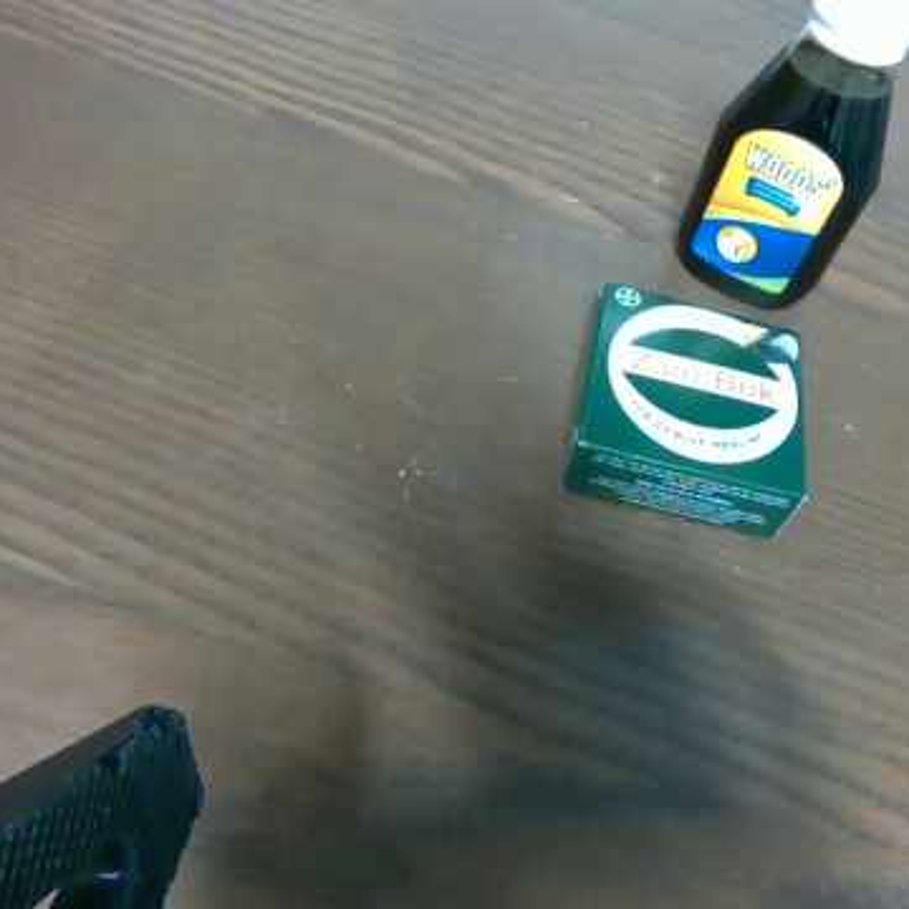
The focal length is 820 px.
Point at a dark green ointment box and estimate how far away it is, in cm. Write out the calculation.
Location: (690, 427)
Edges: (583, 385), (802, 437)
Span in pixels = √((802 − 583)² + (437 − 385)²) = 225 px
Actual span ≈ 6.3 cm
Depth = focal length × actual span / span in pixels = 820 × 6.3 / 225 = 23.0 cm
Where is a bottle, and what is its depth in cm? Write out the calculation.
Location: (791, 167)
Edges: (726, 108), (879, 166)
Span in pixels = √((879 − 726)² + (166 − 108)²) = 164 px
Actual span ≈ 5.0 cm
Depth = focal length × actual span / span in pixels = 820 × 5.0 / 164 = 25.0 cm
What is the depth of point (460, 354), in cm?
25.4
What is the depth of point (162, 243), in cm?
25.7
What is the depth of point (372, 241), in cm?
27.3
